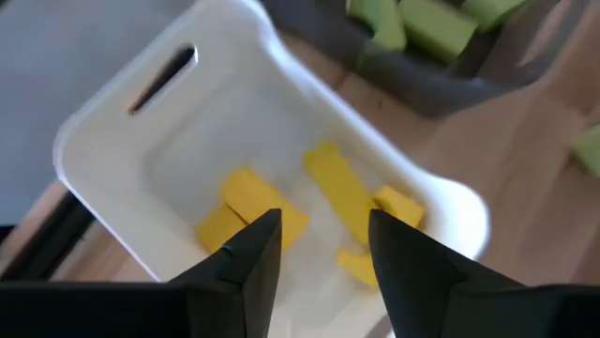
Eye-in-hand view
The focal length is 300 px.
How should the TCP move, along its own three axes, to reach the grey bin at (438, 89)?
right by 8cm, up by 4cm, forward by 10cm

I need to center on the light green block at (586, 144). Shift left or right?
right

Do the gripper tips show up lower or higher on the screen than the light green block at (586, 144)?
lower

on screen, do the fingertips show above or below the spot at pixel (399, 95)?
below

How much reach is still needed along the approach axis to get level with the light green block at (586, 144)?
14cm

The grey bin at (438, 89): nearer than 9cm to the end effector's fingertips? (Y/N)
N

